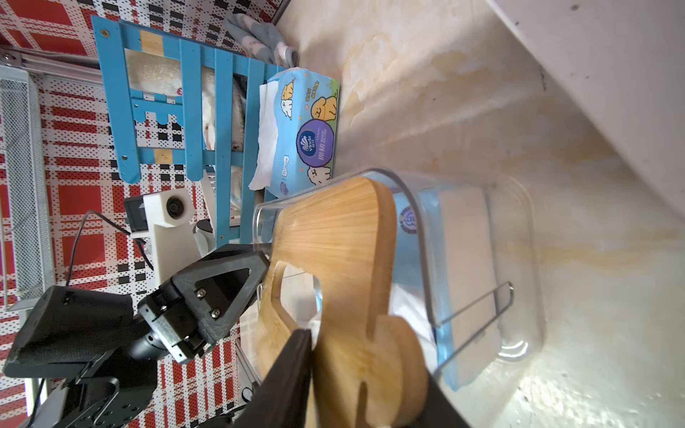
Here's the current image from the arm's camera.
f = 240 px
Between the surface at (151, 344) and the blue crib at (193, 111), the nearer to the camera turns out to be the surface at (151, 344).
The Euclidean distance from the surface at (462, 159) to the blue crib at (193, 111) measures 33.6 cm.
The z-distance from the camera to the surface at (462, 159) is 17.2 cm.
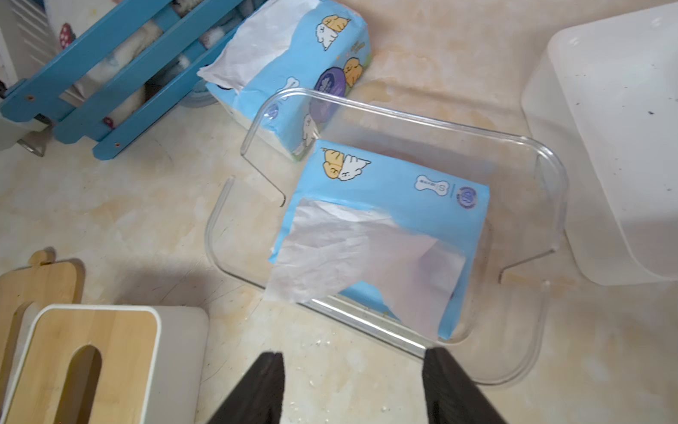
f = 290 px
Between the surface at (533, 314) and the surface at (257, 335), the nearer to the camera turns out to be the surface at (533, 314).
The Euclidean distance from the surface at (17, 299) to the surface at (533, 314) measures 49.4 cm.
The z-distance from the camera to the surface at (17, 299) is 31.4 cm.
